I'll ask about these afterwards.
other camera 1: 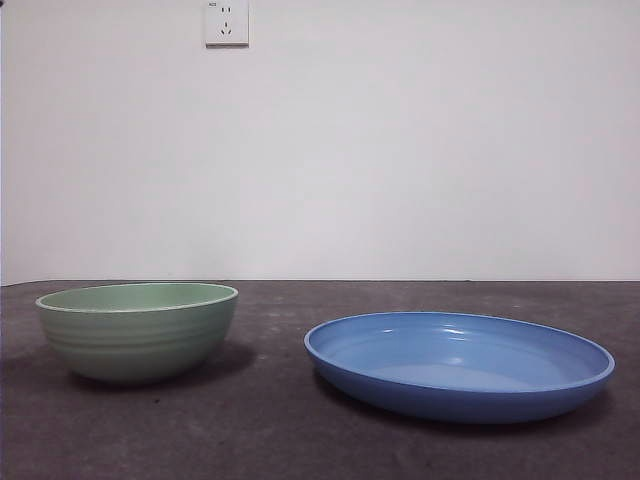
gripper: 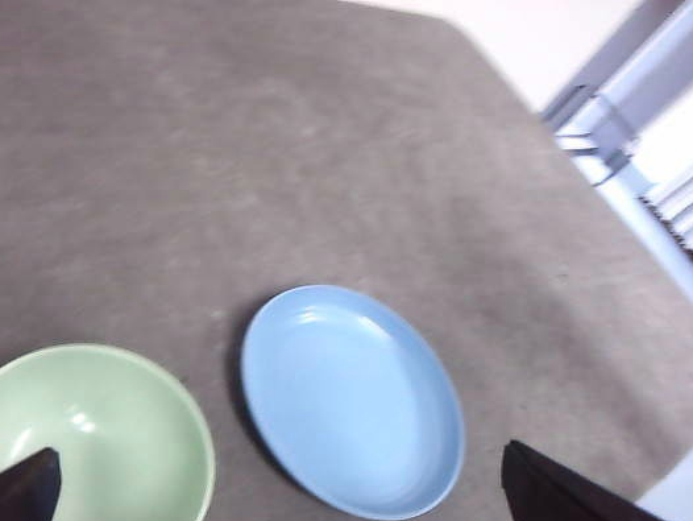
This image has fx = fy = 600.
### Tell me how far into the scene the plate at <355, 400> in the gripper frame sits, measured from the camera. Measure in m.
About 0.490 m

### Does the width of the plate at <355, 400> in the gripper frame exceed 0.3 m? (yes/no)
No

